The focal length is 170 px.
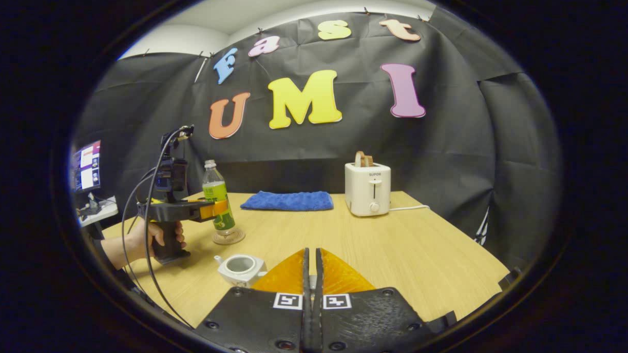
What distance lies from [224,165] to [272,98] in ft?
1.63

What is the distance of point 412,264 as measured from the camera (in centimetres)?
21.5

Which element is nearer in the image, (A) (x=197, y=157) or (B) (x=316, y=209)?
(B) (x=316, y=209)

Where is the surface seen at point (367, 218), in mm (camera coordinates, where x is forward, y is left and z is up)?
(450, -159, -142)

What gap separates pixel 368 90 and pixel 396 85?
0.419 ft

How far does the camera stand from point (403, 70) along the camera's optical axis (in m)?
0.48

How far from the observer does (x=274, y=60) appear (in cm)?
71.0

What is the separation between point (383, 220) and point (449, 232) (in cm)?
19.8

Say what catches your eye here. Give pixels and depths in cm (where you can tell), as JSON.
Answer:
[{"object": "pale wall", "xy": [190, 41]}, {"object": "white ceiling", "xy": [273, 10]}, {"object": "blue towel", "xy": [288, 201], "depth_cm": 60.8}, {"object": "lit monitor", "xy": [86, 164]}, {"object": "white toaster", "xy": [367, 189], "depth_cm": 44.6}, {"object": "black cloth wall", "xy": [446, 158], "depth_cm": 51.9}]

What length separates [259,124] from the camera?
765 mm

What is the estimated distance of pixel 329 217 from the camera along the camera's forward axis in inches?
19.16

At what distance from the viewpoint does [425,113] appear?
0.51 metres

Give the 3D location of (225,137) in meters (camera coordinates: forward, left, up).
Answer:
(0.832, 0.515, 0.261)

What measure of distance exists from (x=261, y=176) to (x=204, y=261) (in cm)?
58.4

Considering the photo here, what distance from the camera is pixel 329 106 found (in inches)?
25.86

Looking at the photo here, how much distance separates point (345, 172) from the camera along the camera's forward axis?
25.71 inches

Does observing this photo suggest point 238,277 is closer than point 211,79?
Yes
